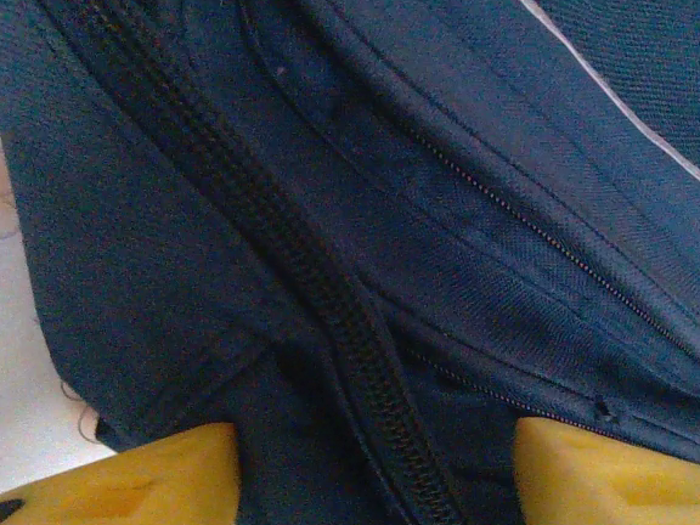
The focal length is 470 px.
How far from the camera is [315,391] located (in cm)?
9.3

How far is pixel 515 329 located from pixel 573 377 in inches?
1.00

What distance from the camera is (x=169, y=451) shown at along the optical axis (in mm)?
79

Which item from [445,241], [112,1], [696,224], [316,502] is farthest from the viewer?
[696,224]

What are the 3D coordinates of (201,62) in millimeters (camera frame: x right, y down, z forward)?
(-32, -43, 104)

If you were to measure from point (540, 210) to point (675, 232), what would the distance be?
0.056 metres

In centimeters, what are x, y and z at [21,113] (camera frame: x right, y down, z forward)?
(-6.0, -2.7, 8.9)

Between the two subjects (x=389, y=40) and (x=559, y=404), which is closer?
(x=389, y=40)

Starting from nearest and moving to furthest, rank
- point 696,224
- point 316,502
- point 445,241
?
point 316,502 < point 445,241 < point 696,224

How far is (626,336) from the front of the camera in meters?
0.138

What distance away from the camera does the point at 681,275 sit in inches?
5.57

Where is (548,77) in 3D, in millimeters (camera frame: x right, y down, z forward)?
(53, -50, 125)

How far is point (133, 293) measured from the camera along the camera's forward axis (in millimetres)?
95

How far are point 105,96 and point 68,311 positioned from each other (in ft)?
0.151

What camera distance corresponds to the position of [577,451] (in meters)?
0.073

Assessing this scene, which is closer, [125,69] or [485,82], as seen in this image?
[125,69]

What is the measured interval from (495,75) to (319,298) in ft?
0.250

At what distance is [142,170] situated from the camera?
8.7 cm

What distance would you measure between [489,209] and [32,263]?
4.06 inches

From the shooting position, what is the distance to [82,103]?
8.4 centimetres

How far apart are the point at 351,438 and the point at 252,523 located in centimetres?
2.9

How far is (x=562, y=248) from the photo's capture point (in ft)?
0.410

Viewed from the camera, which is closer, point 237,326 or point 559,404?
point 237,326
